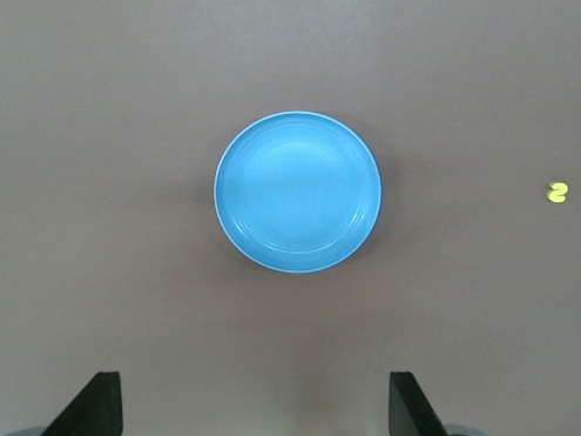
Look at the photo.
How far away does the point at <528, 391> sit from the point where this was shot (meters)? It's roughly 0.641m from the lens.
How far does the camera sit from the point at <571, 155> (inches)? The point at <571, 155> sits about 21.4in away.
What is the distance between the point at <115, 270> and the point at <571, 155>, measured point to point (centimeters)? Just about 58.7cm.
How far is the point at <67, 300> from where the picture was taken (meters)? Roughly 0.611m.
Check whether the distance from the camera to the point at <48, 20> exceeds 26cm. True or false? True
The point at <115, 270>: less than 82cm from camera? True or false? True
